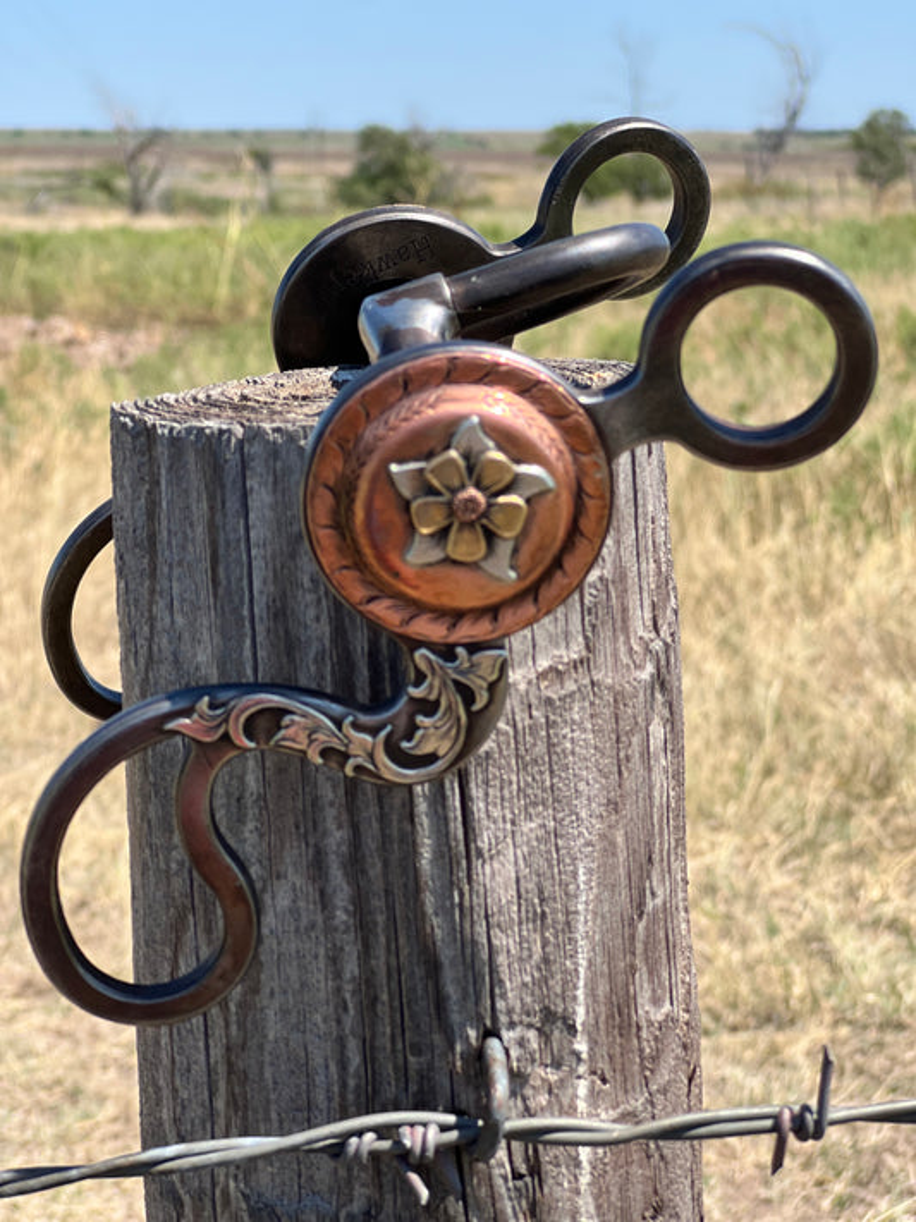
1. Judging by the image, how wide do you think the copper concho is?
2.1in
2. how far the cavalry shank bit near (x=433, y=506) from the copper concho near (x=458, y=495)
0.2in
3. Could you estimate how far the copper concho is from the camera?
14.1in
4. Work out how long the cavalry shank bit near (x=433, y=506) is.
7.4in
